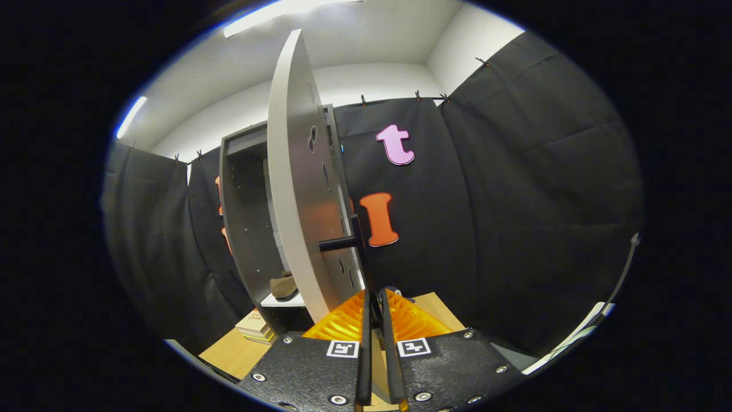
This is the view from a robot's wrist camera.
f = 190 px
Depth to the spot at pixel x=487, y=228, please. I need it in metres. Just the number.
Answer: 0.770
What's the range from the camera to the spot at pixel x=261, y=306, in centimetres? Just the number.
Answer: 43.7
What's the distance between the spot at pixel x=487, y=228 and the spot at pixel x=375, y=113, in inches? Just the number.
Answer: 33.8
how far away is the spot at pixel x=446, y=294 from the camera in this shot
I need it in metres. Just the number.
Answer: 0.842
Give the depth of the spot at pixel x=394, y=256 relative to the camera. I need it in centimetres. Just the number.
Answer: 85.0
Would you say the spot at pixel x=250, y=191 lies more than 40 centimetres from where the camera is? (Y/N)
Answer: Y
